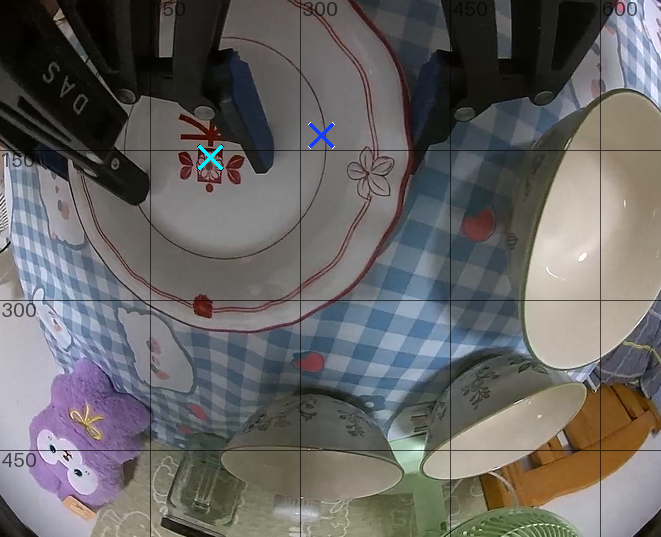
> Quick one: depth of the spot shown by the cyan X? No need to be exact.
12 centimeters
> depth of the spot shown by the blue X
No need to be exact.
11 centimeters
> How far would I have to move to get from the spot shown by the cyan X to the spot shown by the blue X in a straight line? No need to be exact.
6 centimeters
